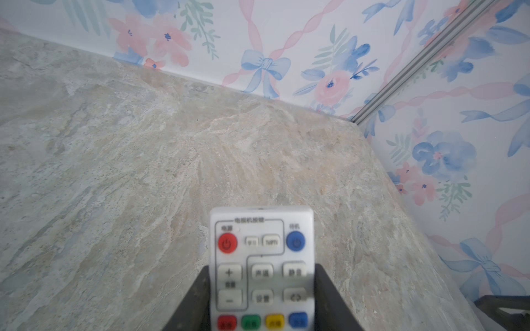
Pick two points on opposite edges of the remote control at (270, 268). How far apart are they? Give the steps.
Actual span ≈ 4.8 cm
Edge pixels: (208, 268), (314, 268)
Apparent span = 314 - 208 = 106 px
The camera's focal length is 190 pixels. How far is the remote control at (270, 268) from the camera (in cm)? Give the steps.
Depth = focal length × actual span / apparent span = 190 × 4.8 / 106 = 8.6 cm
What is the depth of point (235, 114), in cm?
45.2
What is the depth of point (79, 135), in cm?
26.9
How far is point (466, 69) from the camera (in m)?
0.545
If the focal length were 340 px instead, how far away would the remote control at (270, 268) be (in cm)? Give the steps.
Depth = focal length × actual span / apparent span = 340 × 4.8 / 106 = 15.4 cm
